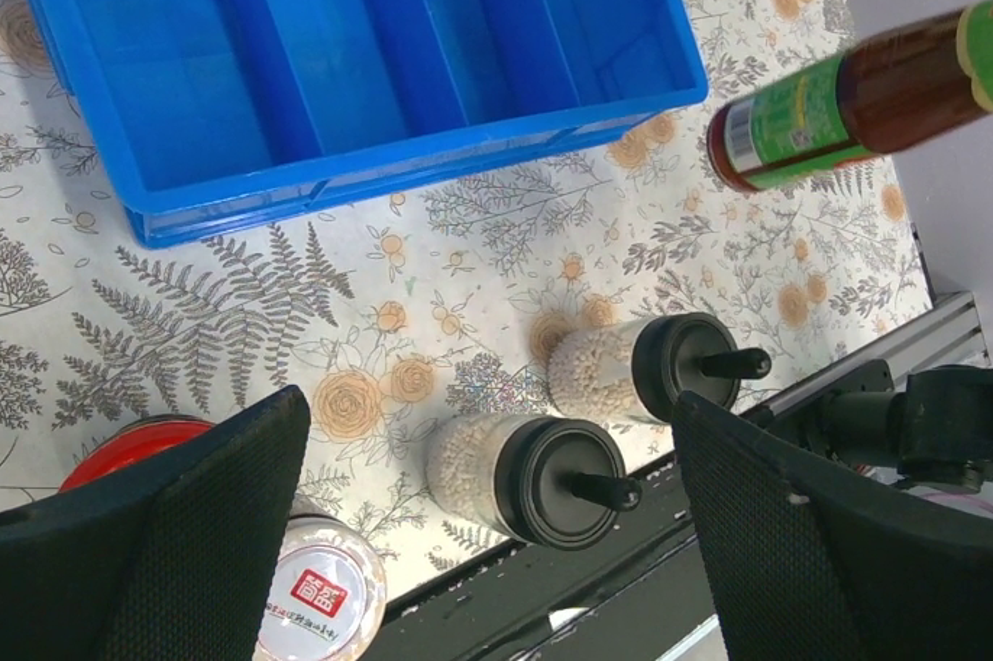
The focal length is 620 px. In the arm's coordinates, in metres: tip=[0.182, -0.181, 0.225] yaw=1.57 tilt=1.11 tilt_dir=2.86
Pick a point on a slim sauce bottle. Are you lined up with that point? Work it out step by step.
Slim sauce bottle: pixel (947, 68)
Going straight down, the gripper lands at: (300, 410)
Error right in the image: about 0.184 m
Error up in the image: about 0.128 m
Image right, in the arm's axes = (cos(yaw), sin(yaw)) = (cos(1.57), sin(1.57)) = (0.001, 1.000)
Image up, in the arm's axes = (-sin(yaw), cos(yaw)) = (-1.000, 0.001)
Move = error right * image right + error up * image up = 0.184 * (0.001, 1.000) + 0.128 * (-1.000, 0.001) = (-0.128, 0.184) m
Goal = tip + move = (0.182, -0.181) + (-0.128, 0.184) = (0.054, 0.003) m
Distance to move = sqrt((-0.128)^2 + 0.184^2) = 0.224 m
Lined up (within 0.02 m)? 0.224 >= 0.02, so no
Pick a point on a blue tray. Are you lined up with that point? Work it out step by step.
Blue tray: pixel (291, 90)
Going straight down, the gripper lands at: (300, 410)
Error right in the image: about -0.024 m
Error up in the image: about 0.154 m
Image right, in the arm's axes = (cos(yaw), sin(yaw)) = (cos(1.57), sin(1.57)) = (0.001, 1.000)
Image up, in the arm's axes = (-sin(yaw), cos(yaw)) = (-1.000, 0.001)
Move = error right * image right + error up * image up = -0.024 * (0.001, 1.000) + 0.154 * (-1.000, 0.001) = (-0.154, -0.024) m
Goal = tip + move = (0.182, -0.181) + (-0.154, -0.024) = (0.028, -0.205) m
Distance to move = sqrt((-0.154)^2 + (-0.024)^2) = 0.156 m
Lined up (within 0.02 m)? 0.156 >= 0.02, so no
